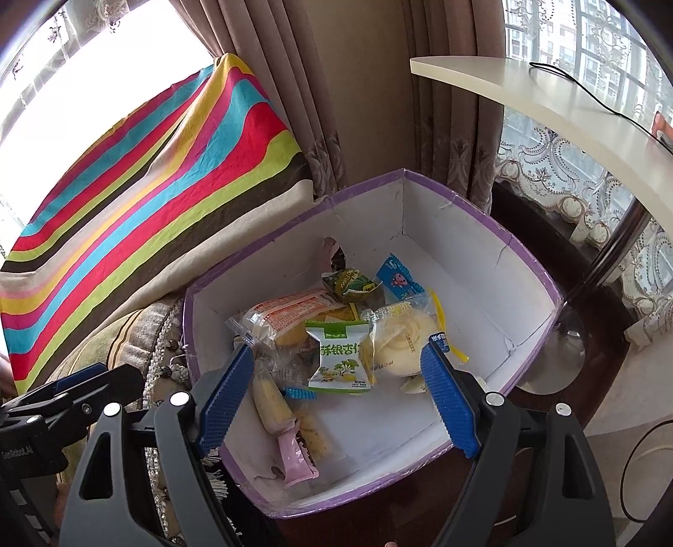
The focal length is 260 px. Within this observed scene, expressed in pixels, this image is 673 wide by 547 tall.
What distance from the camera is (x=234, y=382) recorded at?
9.0 centimetres

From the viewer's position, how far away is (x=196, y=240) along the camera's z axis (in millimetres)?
255

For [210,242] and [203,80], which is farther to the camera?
[203,80]

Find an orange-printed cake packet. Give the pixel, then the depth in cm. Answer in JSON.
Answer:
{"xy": [290, 311], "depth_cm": 25.7}

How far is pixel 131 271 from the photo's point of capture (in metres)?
0.26

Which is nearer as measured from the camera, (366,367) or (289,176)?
(366,367)

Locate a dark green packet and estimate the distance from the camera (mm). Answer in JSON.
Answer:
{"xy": [353, 285], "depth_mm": 276}

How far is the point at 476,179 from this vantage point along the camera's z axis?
0.65m

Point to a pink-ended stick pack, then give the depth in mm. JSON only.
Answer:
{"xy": [295, 455], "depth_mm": 197}

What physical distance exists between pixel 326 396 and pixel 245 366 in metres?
0.20

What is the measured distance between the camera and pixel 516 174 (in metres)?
0.79

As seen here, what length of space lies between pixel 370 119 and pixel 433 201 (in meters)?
0.54

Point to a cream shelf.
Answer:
(546, 91)

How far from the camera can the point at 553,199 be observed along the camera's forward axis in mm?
681

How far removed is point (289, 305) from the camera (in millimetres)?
267

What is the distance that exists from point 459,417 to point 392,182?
283 millimetres

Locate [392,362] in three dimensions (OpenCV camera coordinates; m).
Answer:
(0.050, 0.075, 0.225)

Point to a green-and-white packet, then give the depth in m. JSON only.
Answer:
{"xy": [339, 358], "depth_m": 0.223}

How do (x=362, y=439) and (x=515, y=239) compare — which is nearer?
(x=515, y=239)

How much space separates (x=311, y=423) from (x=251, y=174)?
31.1 cm

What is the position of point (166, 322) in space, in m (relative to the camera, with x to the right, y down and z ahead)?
(-0.169, 0.042, 0.212)

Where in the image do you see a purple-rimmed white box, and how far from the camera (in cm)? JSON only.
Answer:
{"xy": [533, 269], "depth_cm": 19.4}

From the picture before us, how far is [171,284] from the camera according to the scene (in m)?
0.23
